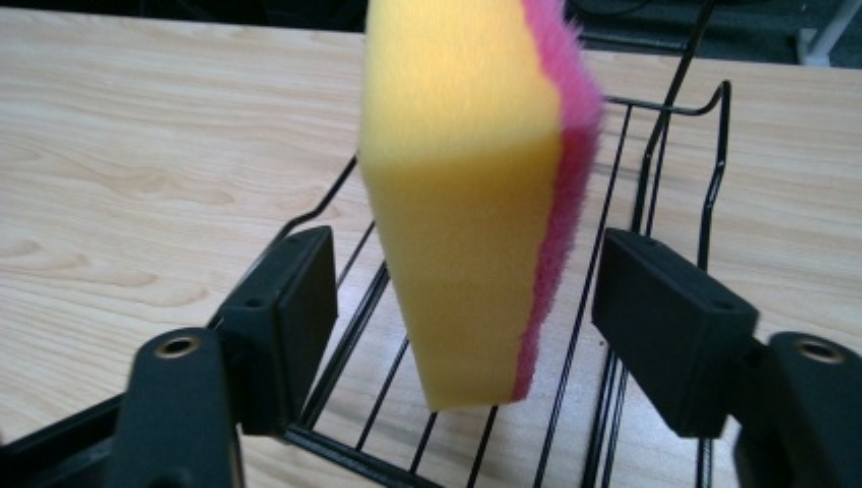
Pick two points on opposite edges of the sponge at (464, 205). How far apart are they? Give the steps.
Real span ~ 2.9 cm
Endpoints: (371, 205), (580, 205)
Apparent span = 580 - 371 = 209 px
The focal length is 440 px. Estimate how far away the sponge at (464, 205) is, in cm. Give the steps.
Depth = focal length * real span / apparent span = 440 * 2.9 / 209 = 6.1 cm
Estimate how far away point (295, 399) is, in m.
0.07
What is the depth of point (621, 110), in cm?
25.9
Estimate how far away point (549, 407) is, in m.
0.17
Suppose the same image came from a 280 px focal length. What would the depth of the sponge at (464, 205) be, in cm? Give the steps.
Depth = focal length * real span / apparent span = 280 * 2.9 / 209 = 3.9 cm
